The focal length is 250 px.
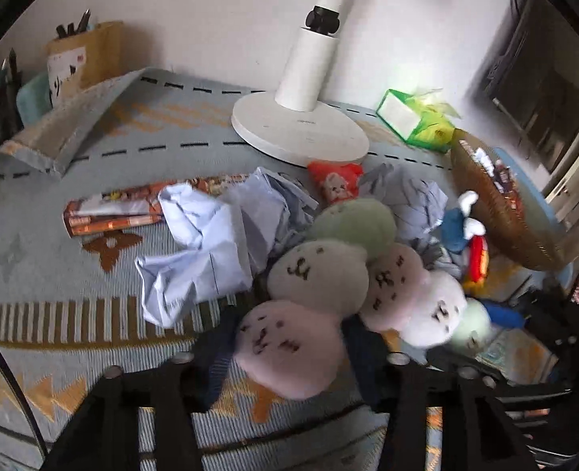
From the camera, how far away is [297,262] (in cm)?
10.7

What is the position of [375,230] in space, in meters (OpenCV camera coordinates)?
(0.043, -0.003, 0.118)

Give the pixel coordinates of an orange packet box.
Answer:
[110,212]

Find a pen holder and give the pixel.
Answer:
[82, 55]

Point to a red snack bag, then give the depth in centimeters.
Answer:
[335, 181], 18.0 centimeters

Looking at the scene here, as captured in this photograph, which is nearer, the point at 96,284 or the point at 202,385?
the point at 202,385

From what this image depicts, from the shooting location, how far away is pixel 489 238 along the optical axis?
9.45 inches

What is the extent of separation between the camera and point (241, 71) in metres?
0.274

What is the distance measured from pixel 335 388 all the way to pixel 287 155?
0.582 feet

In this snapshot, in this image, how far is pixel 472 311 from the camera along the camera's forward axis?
118mm

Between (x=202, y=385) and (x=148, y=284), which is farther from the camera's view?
(x=148, y=284)

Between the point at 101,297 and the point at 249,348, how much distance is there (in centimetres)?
9.0

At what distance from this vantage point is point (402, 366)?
6.7cm

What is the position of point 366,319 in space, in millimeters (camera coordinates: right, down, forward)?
(42, 46, 125)

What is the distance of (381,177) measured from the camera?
0.142 m

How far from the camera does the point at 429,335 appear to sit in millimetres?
114

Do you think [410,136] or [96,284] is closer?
[96,284]

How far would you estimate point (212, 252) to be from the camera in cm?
9.9

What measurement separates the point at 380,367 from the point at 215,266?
74 millimetres

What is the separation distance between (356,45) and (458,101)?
29.2 centimetres
